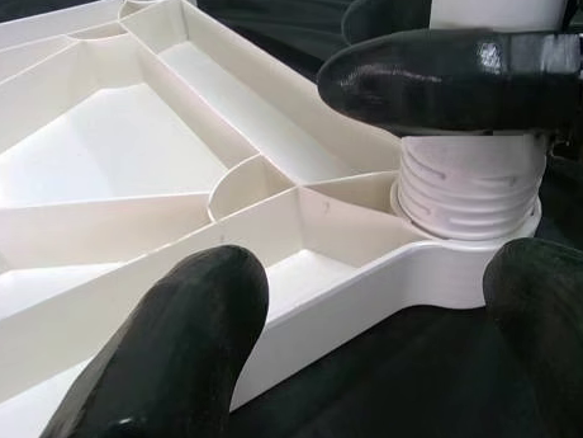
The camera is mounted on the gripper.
Q: Could you figure out which of the surface at (15, 285) and the surface at (254, 342) is farther away? Return JSON.
A: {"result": "surface at (15, 285)"}
Q: Roughly how far is the surface at (496, 172) from the surface at (461, 273) in the actual scene, in inches? Return JSON.
A: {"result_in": 1.5}
Q: How far does the surface at (461, 273) lie from the point of view of this shot, in inches? Return JSON.
A: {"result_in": 6.7}
Q: Can you estimate how far the surface at (254, 342) is from the surface at (388, 229), in inches? Return JSON.
A: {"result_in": 3.6}
Q: Distance of the surface at (146, 224) from the lens, in inches? Return JSON.
A: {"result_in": 8.0}
